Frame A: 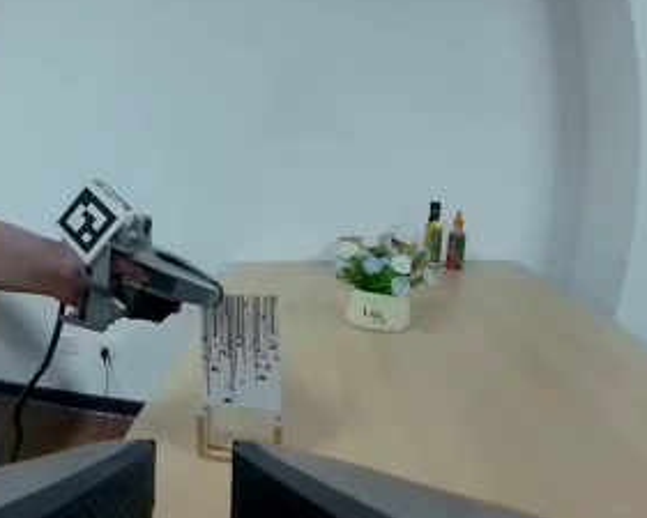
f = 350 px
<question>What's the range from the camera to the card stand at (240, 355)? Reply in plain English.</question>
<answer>The picture puts the card stand at (240, 355) at a depth of 36.4cm.</answer>
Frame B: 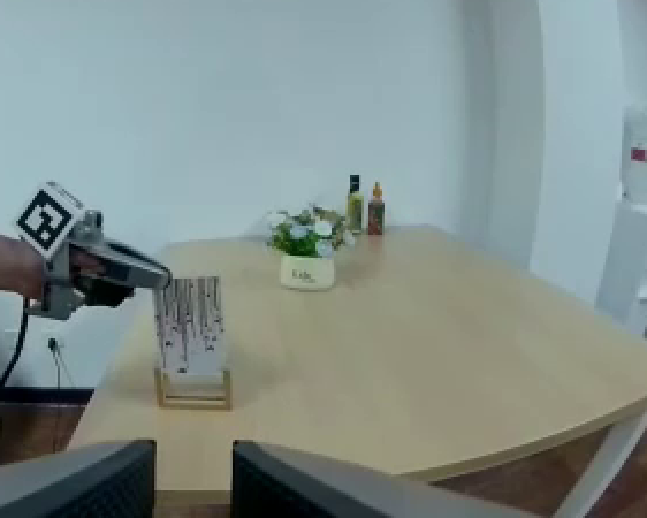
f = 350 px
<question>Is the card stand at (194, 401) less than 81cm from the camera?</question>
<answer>yes</answer>
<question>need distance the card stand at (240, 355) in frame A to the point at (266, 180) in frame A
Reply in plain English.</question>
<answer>From the card stand at (240, 355) in frame A to the point at (266, 180) in frame A it is 82.5cm.</answer>
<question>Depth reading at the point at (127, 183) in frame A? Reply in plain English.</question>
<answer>From the lens, the point at (127, 183) in frame A is about 104.0cm away.</answer>
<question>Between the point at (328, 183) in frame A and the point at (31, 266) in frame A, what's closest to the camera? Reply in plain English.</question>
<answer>Between the point at (328, 183) in frame A and the point at (31, 266) in frame A, the one that comes first in depth is the point at (31, 266) in frame A.</answer>
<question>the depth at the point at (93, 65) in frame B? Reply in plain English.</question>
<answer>Along the camera's viewing axis, the point at (93, 65) in frame B is 87.8cm out.</answer>
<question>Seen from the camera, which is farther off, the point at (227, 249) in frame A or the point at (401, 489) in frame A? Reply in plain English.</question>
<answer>Between the point at (401, 489) in frame A and the point at (227, 249) in frame A, the one that lies farther from the camera is the point at (227, 249) in frame A.</answer>
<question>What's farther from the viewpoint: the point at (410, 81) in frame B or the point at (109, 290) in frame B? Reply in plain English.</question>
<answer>From the camera's viewpoint, the farther of the point at (410, 81) in frame B and the point at (109, 290) in frame B is the point at (410, 81) in frame B.</answer>
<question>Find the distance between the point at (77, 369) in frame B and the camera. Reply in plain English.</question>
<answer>The point at (77, 369) in frame B lies at roughly 118.6cm from the camera.</answer>
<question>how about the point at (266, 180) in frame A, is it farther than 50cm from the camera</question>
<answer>yes</answer>
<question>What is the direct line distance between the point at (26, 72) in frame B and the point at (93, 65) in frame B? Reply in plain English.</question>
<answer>The Euclidean distance from the point at (26, 72) in frame B to the point at (93, 65) in frame B measures 24.9cm.</answer>
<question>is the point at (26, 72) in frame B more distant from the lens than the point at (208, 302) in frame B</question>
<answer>yes</answer>
